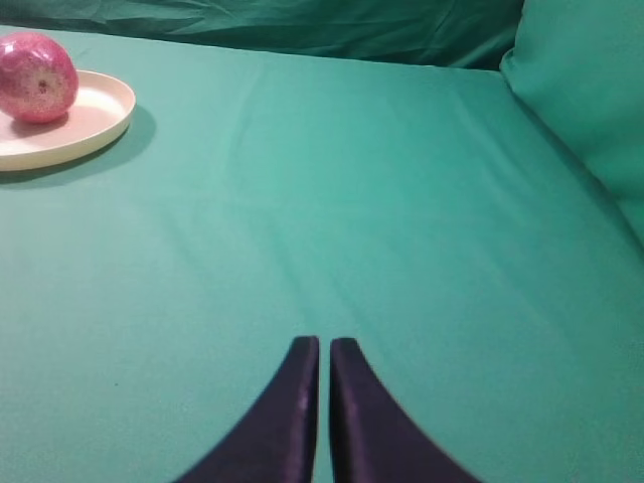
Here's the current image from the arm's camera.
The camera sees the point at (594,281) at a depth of 0.348 meters.
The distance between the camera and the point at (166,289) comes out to 0.314 meters.
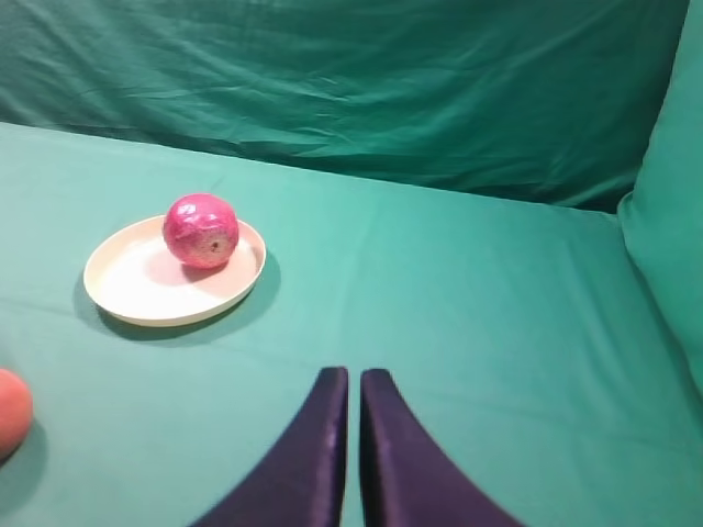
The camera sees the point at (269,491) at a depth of 0.073 meters.
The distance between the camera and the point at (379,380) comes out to 0.113 meters.
